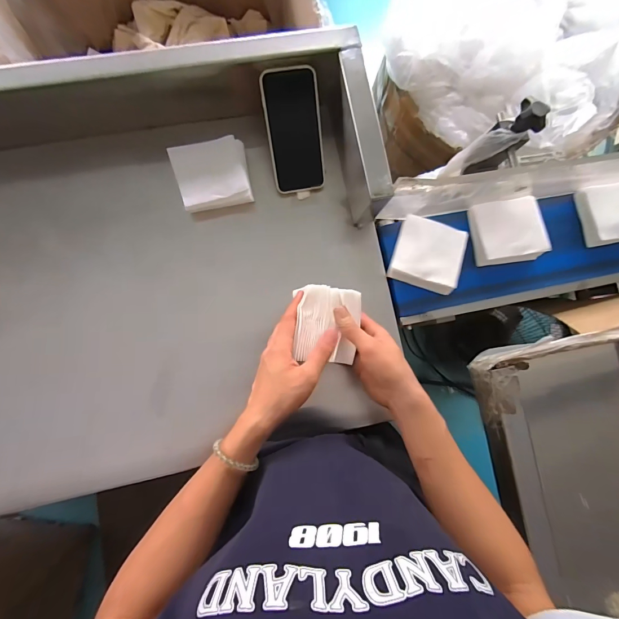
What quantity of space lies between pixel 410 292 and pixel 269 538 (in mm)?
383

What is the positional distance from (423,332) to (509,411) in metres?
0.783

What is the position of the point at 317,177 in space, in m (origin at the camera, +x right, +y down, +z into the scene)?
(0.011, -0.199, 0.505)

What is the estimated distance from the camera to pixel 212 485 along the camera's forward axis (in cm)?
33.6

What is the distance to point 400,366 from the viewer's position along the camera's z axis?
38.7 centimetres

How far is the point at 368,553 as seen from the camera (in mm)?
239

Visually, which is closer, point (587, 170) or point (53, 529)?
point (587, 170)

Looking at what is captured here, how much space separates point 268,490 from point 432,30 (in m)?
1.039

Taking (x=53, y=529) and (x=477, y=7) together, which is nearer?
(x=477, y=7)

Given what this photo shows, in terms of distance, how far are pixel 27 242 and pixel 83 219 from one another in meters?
0.073

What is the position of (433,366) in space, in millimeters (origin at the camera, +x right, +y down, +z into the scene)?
(448, 207, 1212)

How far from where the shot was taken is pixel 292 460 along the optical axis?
13.62 inches

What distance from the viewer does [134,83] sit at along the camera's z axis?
0.453 m

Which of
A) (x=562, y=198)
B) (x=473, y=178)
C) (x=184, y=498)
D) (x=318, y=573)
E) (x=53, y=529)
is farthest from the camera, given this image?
(x=53, y=529)

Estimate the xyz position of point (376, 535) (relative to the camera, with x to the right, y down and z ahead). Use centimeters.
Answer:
(5.0, 16.9, 25.1)

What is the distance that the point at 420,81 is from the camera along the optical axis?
768 mm

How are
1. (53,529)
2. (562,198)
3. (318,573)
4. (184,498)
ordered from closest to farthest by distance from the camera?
(318,573) < (184,498) < (562,198) < (53,529)

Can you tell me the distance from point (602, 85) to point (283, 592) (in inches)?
42.80

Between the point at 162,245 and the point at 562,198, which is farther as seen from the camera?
the point at 562,198

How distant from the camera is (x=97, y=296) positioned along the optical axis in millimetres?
461

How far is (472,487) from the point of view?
35.9 centimetres

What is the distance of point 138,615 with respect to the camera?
0.278m

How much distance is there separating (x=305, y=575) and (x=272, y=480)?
10.7 cm
